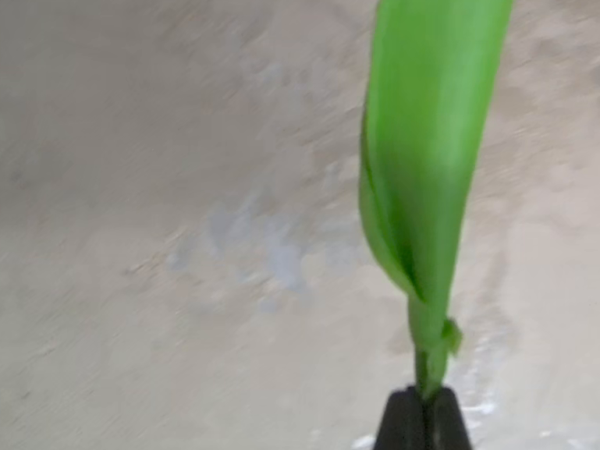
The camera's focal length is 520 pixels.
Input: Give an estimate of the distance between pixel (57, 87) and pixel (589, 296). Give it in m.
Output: 0.204 m.
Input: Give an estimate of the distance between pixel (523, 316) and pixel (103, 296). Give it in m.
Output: 0.145 m.
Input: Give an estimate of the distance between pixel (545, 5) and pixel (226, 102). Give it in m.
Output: 0.130 m.
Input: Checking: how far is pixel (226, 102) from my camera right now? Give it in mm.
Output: 194 mm.
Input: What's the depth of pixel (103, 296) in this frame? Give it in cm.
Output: 19.8 cm.
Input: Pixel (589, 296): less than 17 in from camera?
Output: Yes.
